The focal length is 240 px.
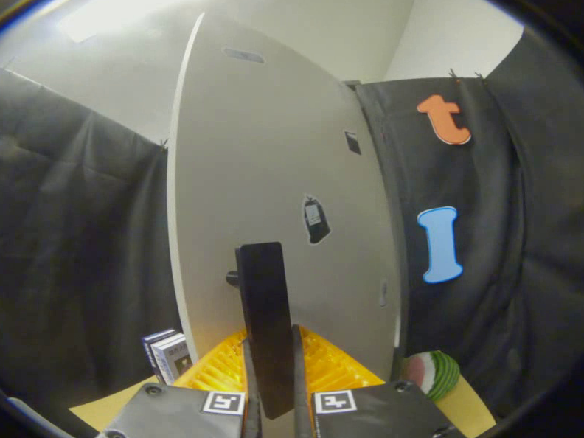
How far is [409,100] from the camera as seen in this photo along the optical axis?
785 millimetres

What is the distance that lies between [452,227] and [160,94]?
2.052m

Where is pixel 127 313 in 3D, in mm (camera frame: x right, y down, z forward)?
(-659, 427, 737)

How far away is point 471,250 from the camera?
66.5 cm

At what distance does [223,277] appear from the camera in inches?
5.41

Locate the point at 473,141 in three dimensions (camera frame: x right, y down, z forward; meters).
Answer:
(0.673, -0.336, 0.658)

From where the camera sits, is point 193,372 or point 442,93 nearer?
point 193,372

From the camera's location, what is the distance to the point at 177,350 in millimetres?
598

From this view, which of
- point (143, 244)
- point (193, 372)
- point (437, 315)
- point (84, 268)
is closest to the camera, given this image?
point (193, 372)

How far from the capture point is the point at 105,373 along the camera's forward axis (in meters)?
0.496

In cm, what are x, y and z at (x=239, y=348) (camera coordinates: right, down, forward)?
(-2.7, 7.8, 10.9)

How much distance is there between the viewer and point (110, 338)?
1.995ft

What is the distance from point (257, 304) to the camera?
0.382 ft

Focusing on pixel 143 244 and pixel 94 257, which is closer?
pixel 94 257

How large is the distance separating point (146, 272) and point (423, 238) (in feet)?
3.734

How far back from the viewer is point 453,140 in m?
0.702

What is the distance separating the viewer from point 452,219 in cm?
70.8

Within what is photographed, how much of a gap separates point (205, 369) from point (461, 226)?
0.875 m

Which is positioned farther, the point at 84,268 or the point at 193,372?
the point at 84,268

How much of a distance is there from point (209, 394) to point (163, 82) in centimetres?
212.7

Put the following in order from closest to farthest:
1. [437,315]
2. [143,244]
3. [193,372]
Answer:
[193,372] → [437,315] → [143,244]

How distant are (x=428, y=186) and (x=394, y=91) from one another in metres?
0.488

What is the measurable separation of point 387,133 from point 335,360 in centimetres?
93.9
